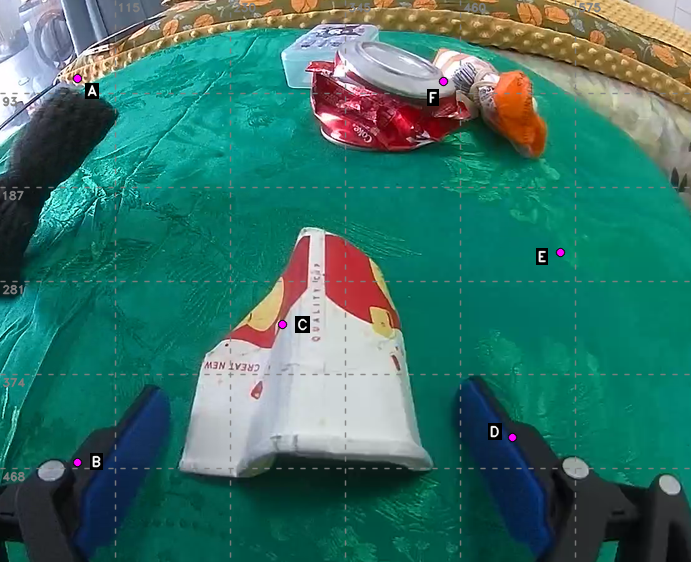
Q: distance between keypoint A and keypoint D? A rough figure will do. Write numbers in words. seven hundred thirty millimetres
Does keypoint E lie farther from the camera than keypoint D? yes
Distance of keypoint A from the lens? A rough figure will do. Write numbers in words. four hundred sixty-seven millimetres
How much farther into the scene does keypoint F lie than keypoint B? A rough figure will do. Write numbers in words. one hundred fifteen millimetres
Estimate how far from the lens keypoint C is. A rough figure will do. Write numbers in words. one hundred ten millimetres
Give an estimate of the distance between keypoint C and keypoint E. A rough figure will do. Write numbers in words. one hundred twenty-four millimetres
